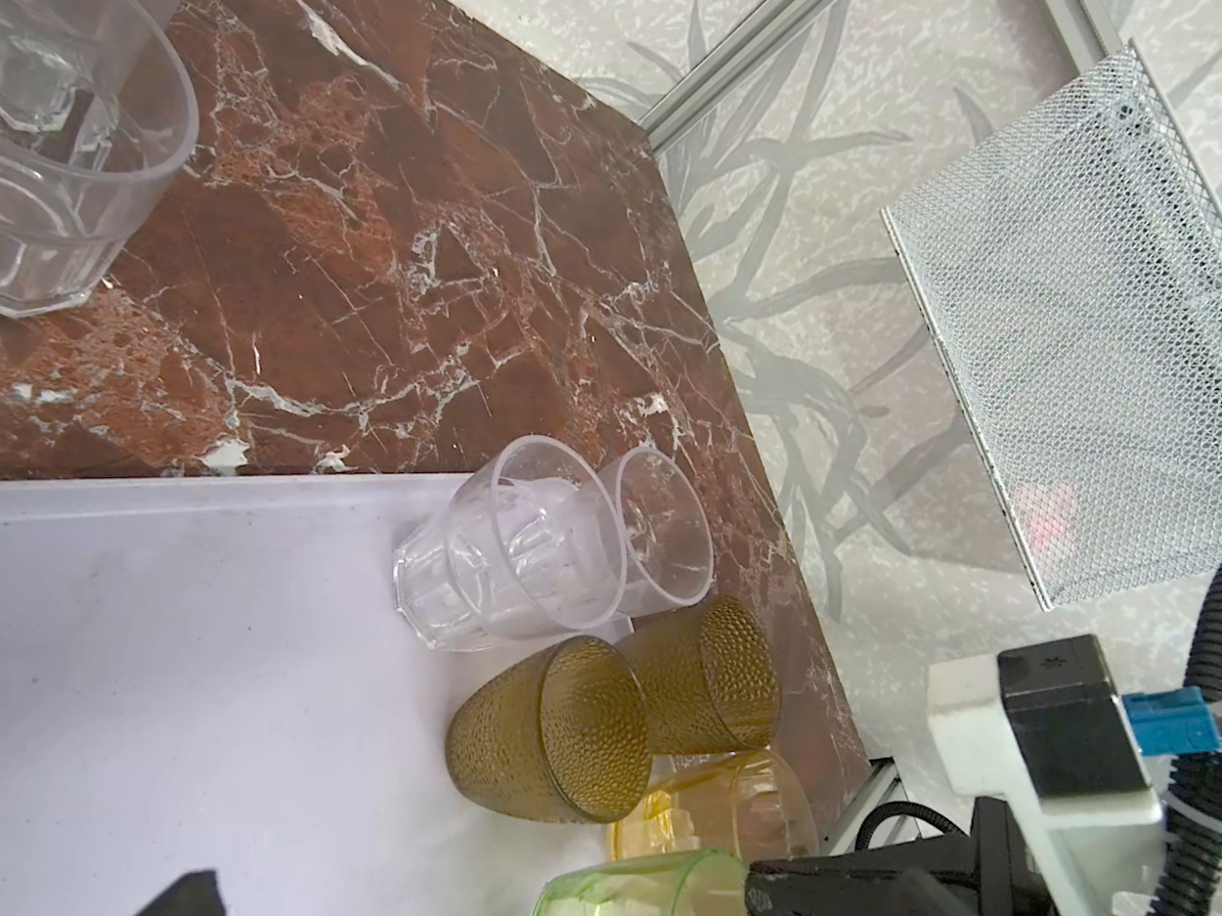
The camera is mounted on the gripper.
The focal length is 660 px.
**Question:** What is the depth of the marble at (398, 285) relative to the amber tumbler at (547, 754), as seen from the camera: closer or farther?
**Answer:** farther

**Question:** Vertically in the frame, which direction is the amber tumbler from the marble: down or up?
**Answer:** down

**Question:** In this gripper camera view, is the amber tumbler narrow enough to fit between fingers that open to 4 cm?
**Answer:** no

